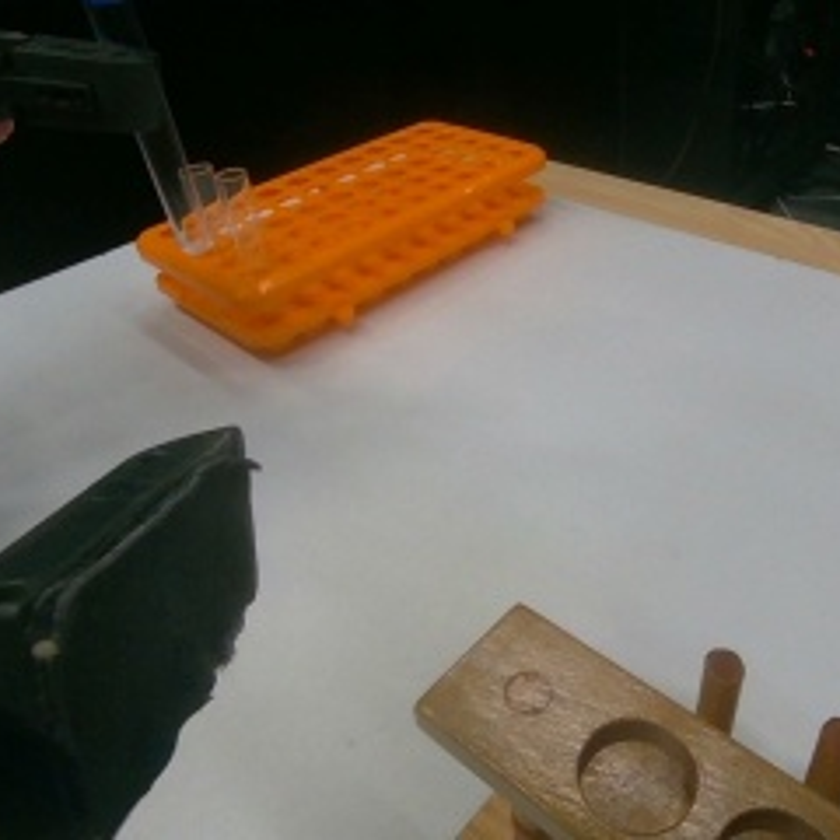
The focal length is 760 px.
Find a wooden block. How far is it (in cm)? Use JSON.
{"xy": [600, 761], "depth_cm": 15.4}
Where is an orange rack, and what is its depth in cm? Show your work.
Position in the image: (369, 218)
Edges: (178, 304), (543, 160)
Span in pixels = √((543 − 178)² + (304 − 160)²) = 392 px
True span ≈ 24.6 cm
Distance from the camera = focal length × true span / span in pixels = 760 × 24.6 / 392 = 47.7 cm
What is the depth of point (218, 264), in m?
0.412
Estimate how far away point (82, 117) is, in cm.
25.2
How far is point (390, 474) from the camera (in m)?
0.343
